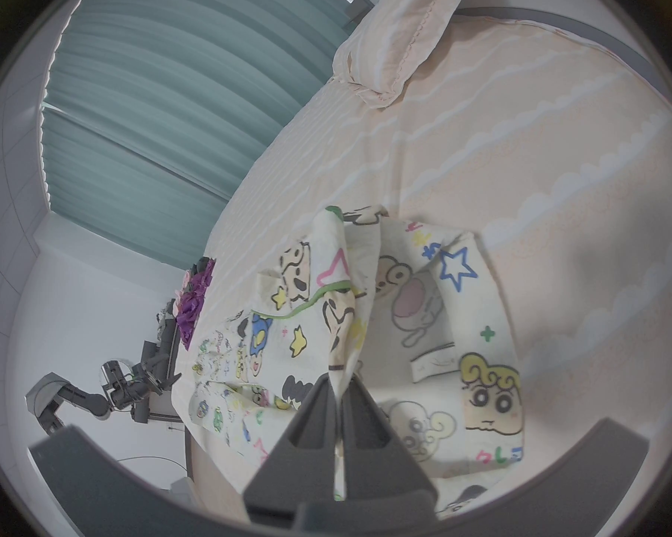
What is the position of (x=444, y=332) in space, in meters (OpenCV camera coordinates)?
(0.064, 0.037, 0.101)

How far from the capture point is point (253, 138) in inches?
47.28

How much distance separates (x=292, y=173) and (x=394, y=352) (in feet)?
1.358

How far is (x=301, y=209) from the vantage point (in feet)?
0.944

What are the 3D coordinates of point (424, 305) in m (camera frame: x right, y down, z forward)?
(0.057, 0.024, 0.116)

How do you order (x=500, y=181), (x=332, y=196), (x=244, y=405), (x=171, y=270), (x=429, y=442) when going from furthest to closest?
(x=171, y=270) > (x=332, y=196) > (x=244, y=405) > (x=500, y=181) > (x=429, y=442)

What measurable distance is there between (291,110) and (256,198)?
3.237 feet

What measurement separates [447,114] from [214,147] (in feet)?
5.482

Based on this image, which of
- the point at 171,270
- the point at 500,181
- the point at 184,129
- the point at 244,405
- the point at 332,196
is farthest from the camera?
the point at 171,270

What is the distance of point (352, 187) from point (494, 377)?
0.218 meters

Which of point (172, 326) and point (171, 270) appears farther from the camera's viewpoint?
point (171, 270)

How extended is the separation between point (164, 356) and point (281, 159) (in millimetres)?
2603

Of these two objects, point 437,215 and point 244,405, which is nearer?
point 437,215

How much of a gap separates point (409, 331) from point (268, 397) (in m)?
0.167

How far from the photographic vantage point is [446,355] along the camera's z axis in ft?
0.310

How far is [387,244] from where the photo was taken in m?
0.124

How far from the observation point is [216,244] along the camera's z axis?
944mm

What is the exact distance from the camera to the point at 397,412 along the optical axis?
0.096m

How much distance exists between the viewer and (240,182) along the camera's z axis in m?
1.483

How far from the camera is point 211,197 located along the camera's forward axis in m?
1.535

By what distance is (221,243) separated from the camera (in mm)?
808

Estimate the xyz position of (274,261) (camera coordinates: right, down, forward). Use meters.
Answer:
(-0.101, -0.012, 0.306)

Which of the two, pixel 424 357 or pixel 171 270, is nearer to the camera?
pixel 424 357
